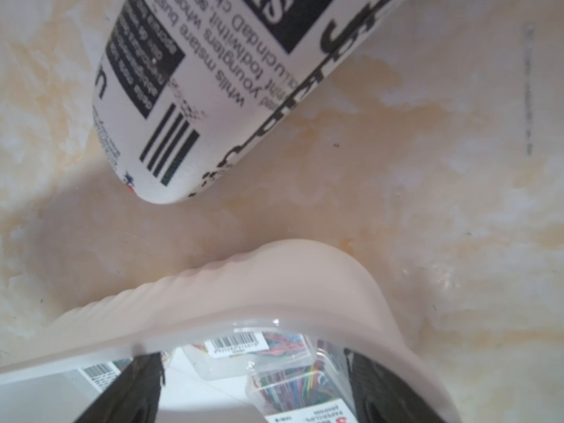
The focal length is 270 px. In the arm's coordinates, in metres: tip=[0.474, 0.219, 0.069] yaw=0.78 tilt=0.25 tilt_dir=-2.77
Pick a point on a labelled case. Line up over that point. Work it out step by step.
Labelled case: at (306, 398)
Where the gripper would land: (278, 276)
Gap right in the picture ≈ 0.021 m
Gap up in the picture ≈ -0.066 m
Picture right, in the arm's axes = (cos(yaw), sin(yaw)) = (cos(0.78), sin(0.78)) = (0.711, 0.703)
Picture up, in the arm's axes = (-sin(yaw), cos(yaw)) = (-0.703, 0.711)
Move = gap right · picture right + gap up · picture up = 0.021 · (0.711, 0.703) + (-0.066) · (-0.703, 0.711) = (0.061, -0.032) m
Target = tip + move = (0.474, 0.219) + (0.061, -0.032) = (0.535, 0.187) m
Length of the move = √(0.061² + (-0.032)²) = 0.069 m
Already lined up (within 0.02 m)? 0.069 ≥ 0.02, so no
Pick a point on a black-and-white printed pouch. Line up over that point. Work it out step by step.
Black-and-white printed pouch: at (219, 87)
Where the gripper would land: (278, 276)
Gap right in the picture ≈ -0.015 m
Gap up in the picture ≈ 0.087 m
Picture right, in the arm's axes = (cos(yaw), sin(yaw)) = (cos(0.78), sin(0.78)) = (0.711, 0.703)
Picture up, in the arm's axes = (-sin(yaw), cos(yaw)) = (-0.703, 0.711)
Move = gap right · picture right + gap up · picture up = -0.015 · (0.711, 0.703) + 0.087 · (-0.703, 0.711) = (-0.072, 0.051) m
Target = tip + move = (0.474, 0.219) + (-0.072, 0.051) = (0.402, 0.270) m
Length of the move = √((-0.072)² + 0.051²) = 0.088 m
Already lined up (within 0.02 m)? 0.088 ≥ 0.02, so no
